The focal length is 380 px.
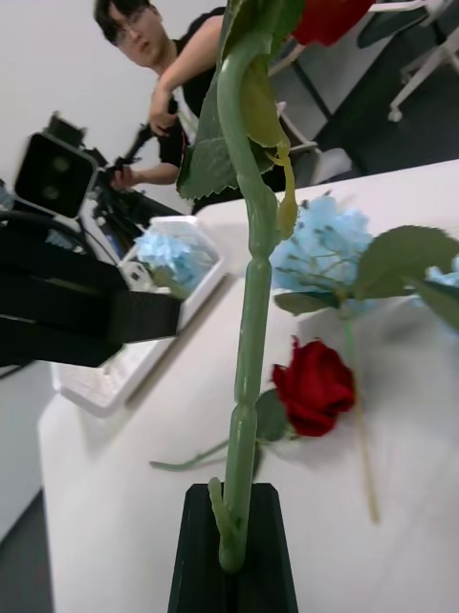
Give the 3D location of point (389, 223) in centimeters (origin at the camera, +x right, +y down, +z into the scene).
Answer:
(20.4, -10.4, 46.3)

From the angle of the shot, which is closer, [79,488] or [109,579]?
[109,579]

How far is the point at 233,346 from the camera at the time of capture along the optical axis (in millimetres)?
538

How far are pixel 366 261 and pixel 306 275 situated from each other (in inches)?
2.18

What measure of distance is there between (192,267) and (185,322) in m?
0.110

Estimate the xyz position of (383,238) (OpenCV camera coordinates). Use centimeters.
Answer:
(14.0, -6.1, 33.0)

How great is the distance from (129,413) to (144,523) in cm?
21.7

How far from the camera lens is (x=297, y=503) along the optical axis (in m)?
0.322

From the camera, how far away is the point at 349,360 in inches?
14.86

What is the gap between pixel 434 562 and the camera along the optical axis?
0.764 ft

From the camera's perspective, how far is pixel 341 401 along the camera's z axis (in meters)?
0.314

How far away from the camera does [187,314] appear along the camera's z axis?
65.2cm

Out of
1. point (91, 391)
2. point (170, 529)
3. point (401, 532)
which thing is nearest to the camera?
point (401, 532)

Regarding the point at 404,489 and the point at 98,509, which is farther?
the point at 98,509

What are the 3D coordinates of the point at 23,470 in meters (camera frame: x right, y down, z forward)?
(-1.371, 1.111, 2.538)

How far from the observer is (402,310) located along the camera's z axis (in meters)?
0.369

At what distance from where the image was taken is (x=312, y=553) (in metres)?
0.288

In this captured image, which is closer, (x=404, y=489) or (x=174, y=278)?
(x=404, y=489)

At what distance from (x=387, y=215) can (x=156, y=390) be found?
17.01 inches

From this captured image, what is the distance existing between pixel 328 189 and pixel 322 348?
0.388 meters

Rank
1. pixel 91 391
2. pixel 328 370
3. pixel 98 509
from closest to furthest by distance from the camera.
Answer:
pixel 328 370 < pixel 98 509 < pixel 91 391

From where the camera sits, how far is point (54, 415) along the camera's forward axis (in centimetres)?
88.5

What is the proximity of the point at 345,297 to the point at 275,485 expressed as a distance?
0.618 feet
